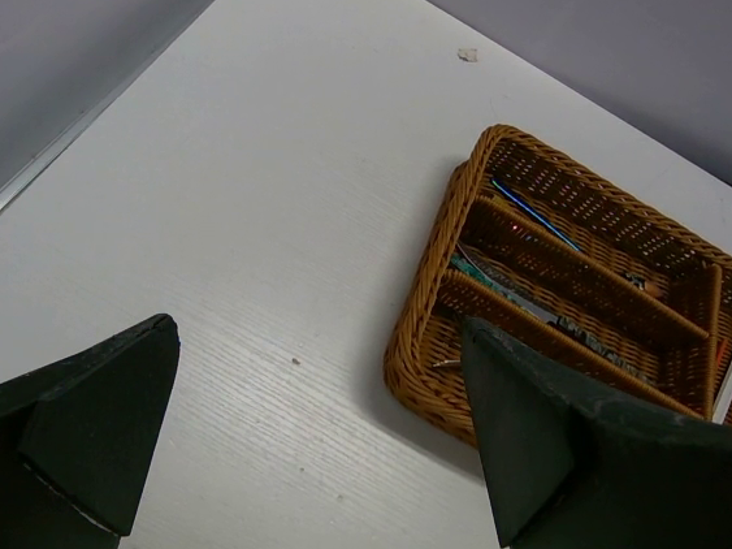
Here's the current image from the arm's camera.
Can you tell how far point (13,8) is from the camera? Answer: 33.8 cm
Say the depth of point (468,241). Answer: 49.4 cm
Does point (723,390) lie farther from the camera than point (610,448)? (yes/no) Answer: Yes
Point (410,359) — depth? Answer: 36.9 cm
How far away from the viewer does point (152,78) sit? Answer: 46.0 cm
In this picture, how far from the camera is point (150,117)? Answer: 44.3 cm
